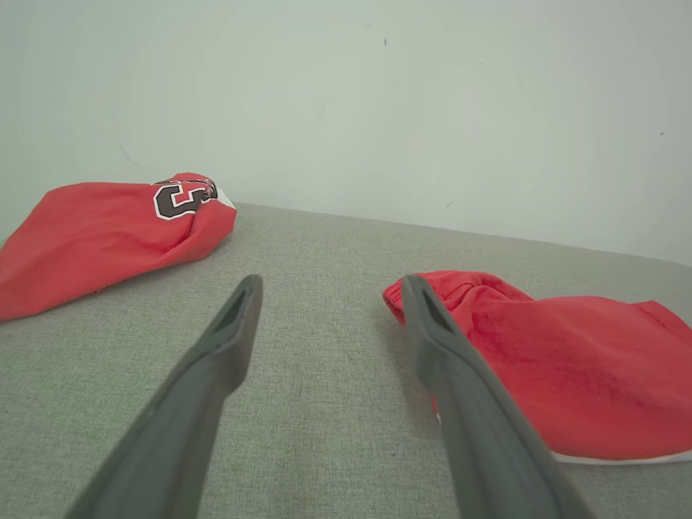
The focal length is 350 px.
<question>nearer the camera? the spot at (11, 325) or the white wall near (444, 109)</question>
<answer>the spot at (11, 325)</answer>
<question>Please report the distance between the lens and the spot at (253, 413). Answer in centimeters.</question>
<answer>20.6 cm</answer>
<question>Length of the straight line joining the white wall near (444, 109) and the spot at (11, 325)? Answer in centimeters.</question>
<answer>59.6 cm</answer>
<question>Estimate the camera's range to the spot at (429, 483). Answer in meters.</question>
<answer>0.194 m</answer>
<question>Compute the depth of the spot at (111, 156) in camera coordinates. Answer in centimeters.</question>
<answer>54.1 cm</answer>
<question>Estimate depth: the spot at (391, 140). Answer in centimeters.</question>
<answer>58.4 cm</answer>
